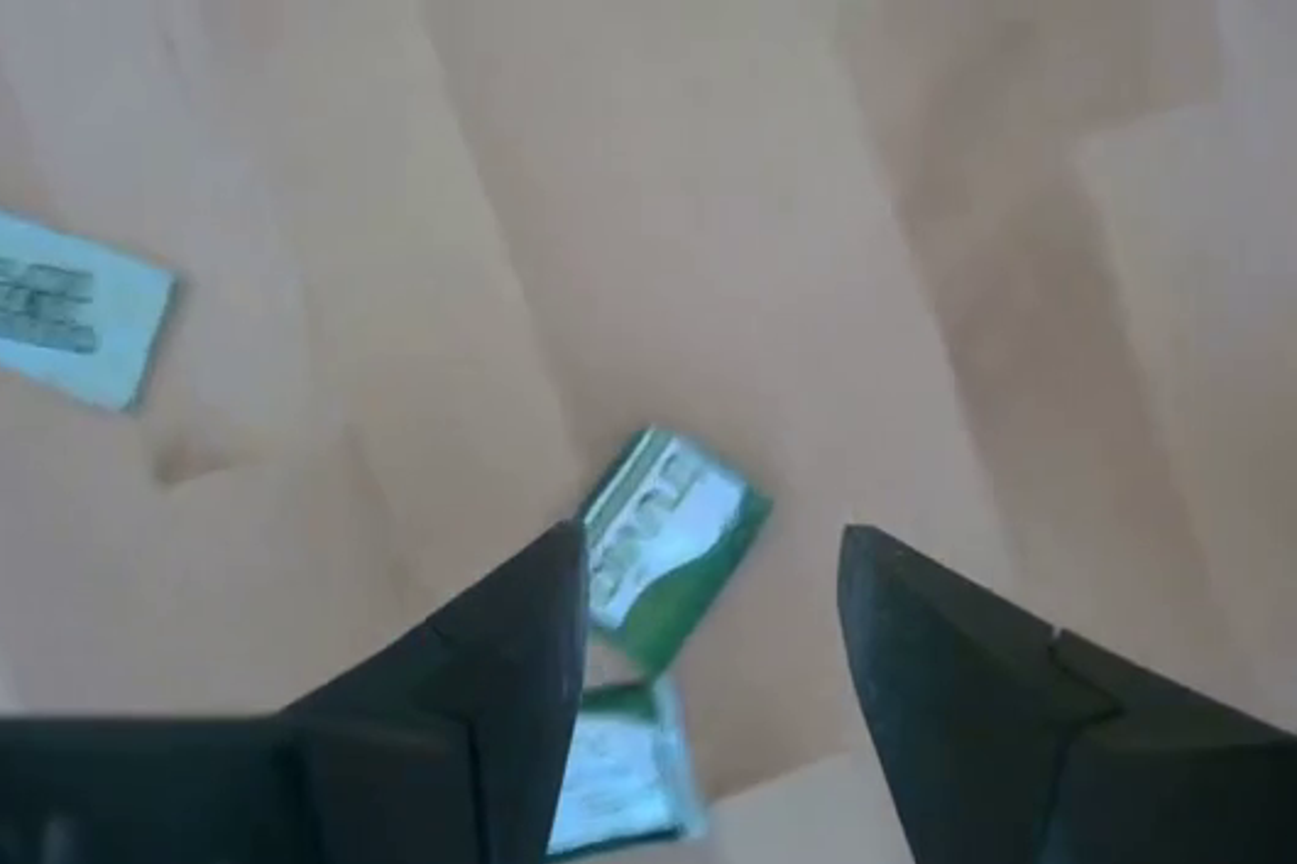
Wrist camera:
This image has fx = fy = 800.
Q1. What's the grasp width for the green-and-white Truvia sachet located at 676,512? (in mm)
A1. About 38 mm, judging by the image.

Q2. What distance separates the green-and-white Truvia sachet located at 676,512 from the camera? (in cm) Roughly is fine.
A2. Depth: 19 cm.

